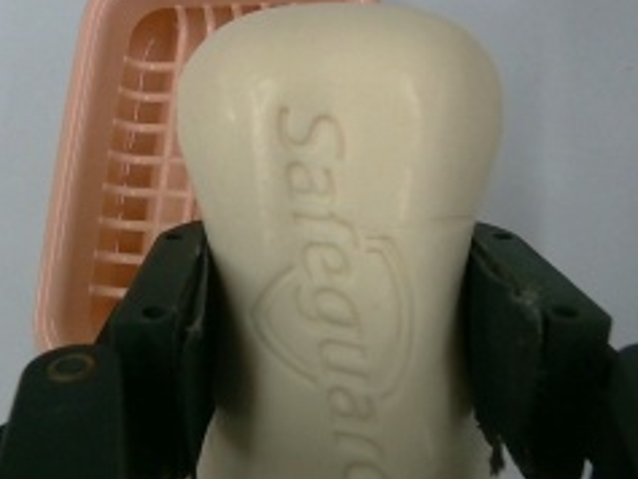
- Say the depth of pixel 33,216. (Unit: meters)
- ~0.193 m
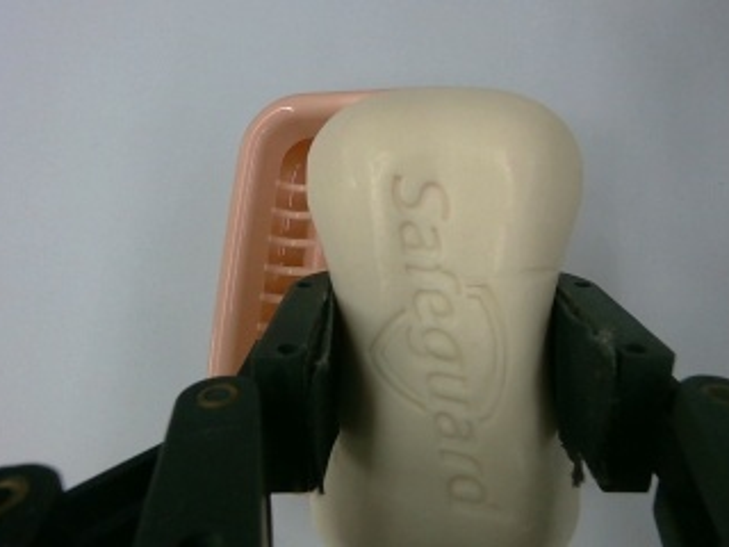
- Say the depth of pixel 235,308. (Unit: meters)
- ~0.159 m
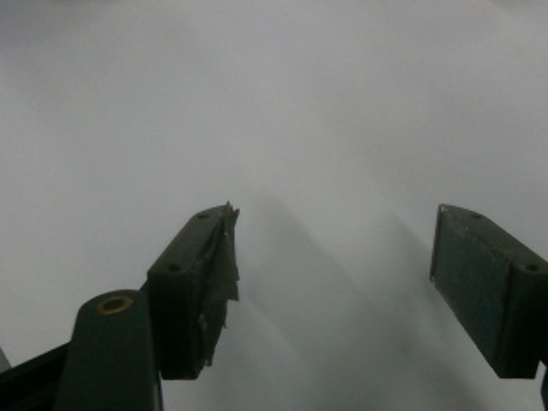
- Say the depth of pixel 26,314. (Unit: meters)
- ~0.125 m
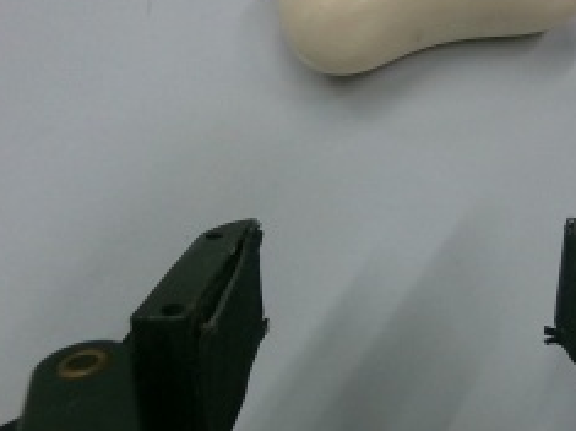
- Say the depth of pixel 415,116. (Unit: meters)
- ~0.156 m
